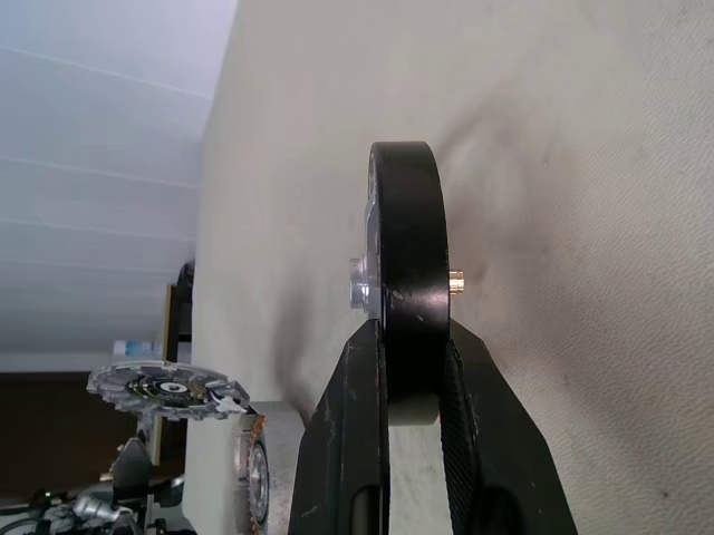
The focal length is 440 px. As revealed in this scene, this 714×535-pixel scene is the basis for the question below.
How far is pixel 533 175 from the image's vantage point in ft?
0.406

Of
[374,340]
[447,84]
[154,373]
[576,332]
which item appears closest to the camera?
[374,340]

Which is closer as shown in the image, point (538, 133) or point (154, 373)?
point (538, 133)

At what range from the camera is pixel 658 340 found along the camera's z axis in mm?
94

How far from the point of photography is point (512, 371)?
126 mm

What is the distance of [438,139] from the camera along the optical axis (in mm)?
163

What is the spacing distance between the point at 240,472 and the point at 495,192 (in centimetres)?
21.0

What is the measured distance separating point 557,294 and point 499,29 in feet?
0.288

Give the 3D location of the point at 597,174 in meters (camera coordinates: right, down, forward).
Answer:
(0.060, -0.023, 0.107)

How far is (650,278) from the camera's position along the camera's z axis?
0.096 m

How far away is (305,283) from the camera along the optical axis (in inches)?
10.95

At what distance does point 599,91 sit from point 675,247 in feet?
0.141

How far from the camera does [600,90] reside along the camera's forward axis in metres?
0.108

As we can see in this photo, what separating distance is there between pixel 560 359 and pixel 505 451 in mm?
58

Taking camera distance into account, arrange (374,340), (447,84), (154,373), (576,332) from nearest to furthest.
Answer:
1. (374,340)
2. (576,332)
3. (447,84)
4. (154,373)

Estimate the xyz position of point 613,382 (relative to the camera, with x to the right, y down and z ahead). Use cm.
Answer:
(6.0, 2.7, 10.1)

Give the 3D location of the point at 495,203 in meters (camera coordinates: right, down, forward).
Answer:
(0.044, -0.020, 0.135)

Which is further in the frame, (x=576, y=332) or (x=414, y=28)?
(x=414, y=28)

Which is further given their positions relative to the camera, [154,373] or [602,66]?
[154,373]

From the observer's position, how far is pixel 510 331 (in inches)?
5.03

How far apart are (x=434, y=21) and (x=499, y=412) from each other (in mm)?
159

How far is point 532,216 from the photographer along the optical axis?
0.404ft

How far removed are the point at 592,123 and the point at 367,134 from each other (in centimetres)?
12.1
